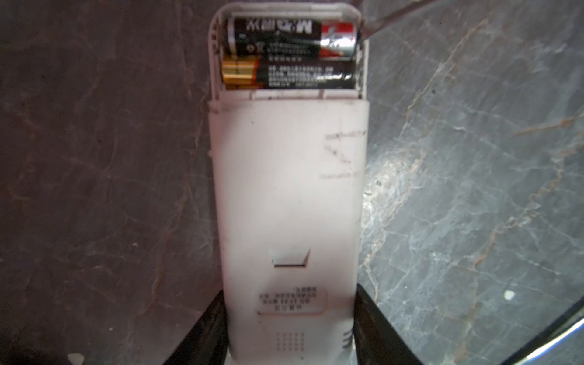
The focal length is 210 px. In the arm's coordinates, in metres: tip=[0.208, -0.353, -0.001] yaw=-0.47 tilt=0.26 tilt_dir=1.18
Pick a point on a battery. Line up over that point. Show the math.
Battery: pixel (254, 36)
Spot straight below the gripper: (287, 300)
Gap right in the image ≈ -0.010 m
Gap up in the image ≈ 0.098 m
Image right, in the arm's axes = (cos(yaw), sin(yaw)) = (cos(-0.47), sin(-0.47)) = (0.892, -0.453)
Image up, in the arm's axes = (-sin(yaw), cos(yaw)) = (0.453, 0.892)
Move = gap right × image right + gap up × image up = -0.010 × (0.892, -0.453) + 0.098 × (0.453, 0.892) = (0.035, 0.092) m
New position = tip + move = (0.208, -0.353) + (0.035, 0.092) = (0.243, -0.261) m
Length of the move = √(0.035² + 0.092²) = 0.098 m
Lined up already (within 0.02 m)? 0.098 ≥ 0.02, so no
